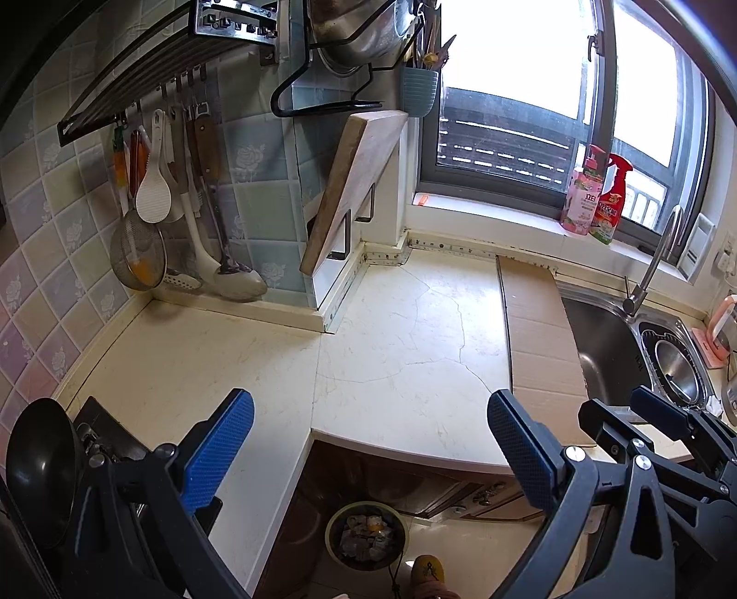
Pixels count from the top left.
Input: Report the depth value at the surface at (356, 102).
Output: 276 mm.
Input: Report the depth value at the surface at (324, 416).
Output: 384 mm.
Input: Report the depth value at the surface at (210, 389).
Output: 410 mm.
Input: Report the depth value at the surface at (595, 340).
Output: 614 mm.
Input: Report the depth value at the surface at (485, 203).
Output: 702 mm.
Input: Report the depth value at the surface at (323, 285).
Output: 498 mm.
